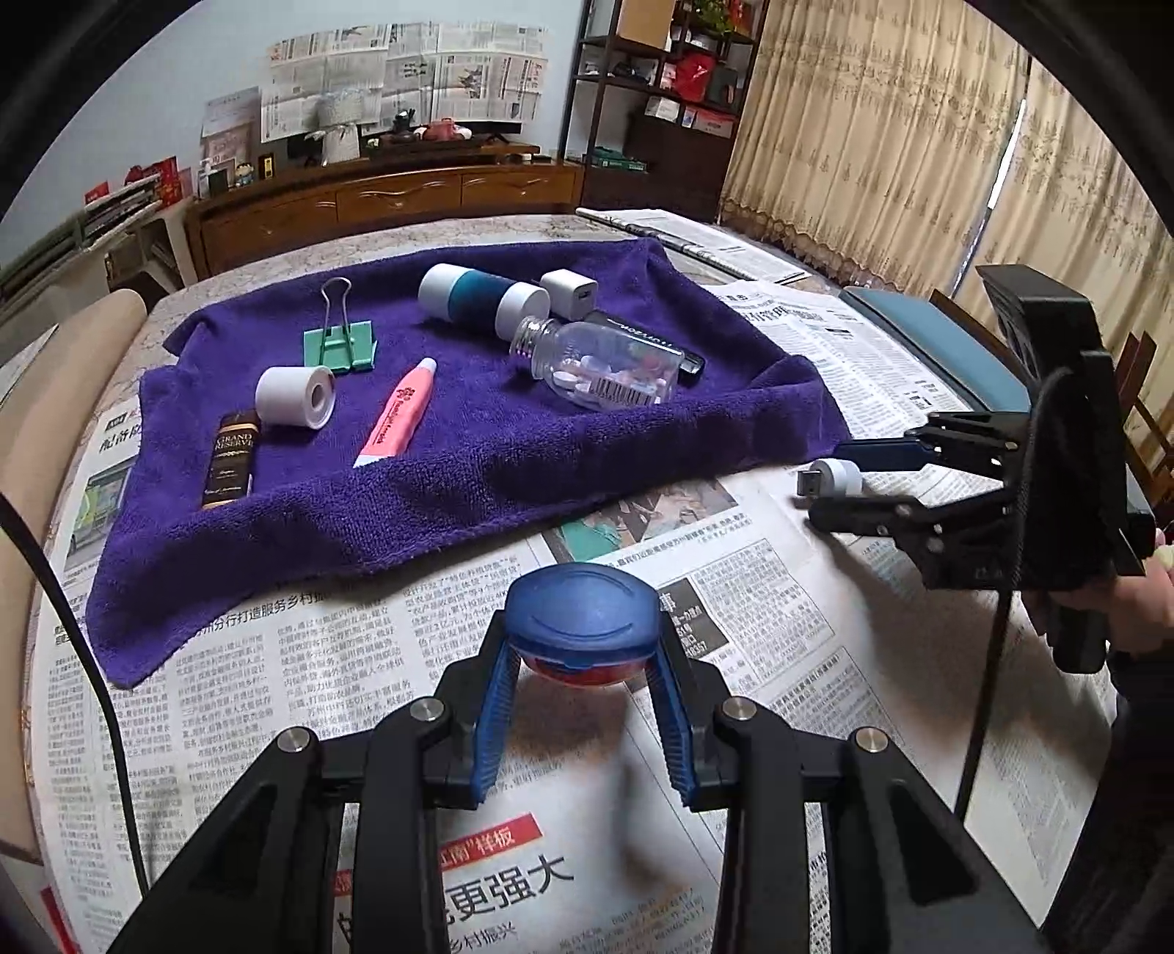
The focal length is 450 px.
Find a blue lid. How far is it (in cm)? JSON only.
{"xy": [569, 614], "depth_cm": 9.6}
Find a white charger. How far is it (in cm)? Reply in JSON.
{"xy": [572, 293], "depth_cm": 25.8}
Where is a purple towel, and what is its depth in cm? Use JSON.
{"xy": [499, 455], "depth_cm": 14.5}
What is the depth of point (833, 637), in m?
0.156
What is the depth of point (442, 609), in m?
0.144
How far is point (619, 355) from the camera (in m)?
0.200
